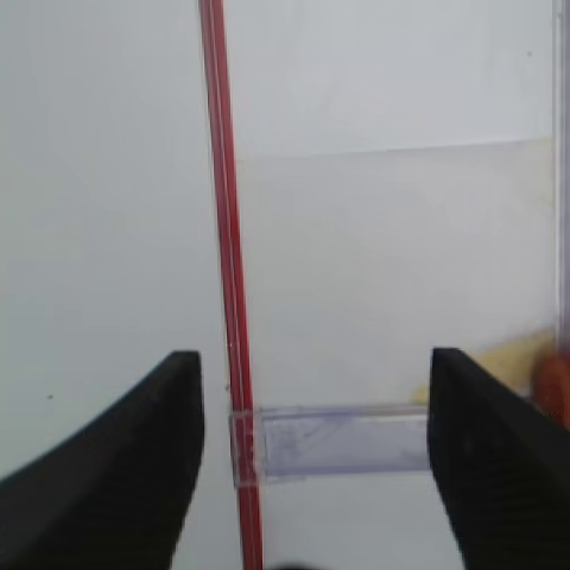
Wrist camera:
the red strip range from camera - 29.7 centimeters
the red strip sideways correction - left 3.7 centimeters
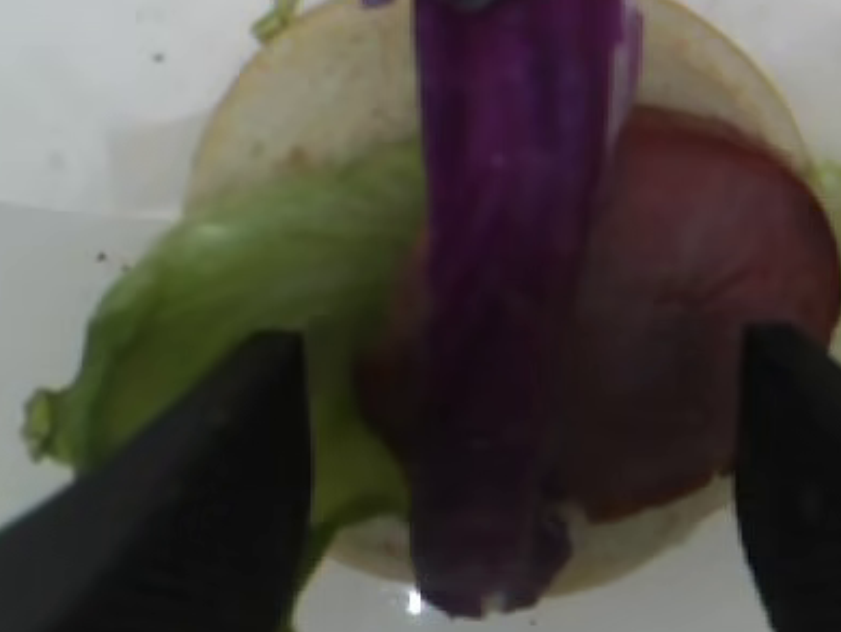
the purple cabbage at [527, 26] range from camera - 10.5 centimeters
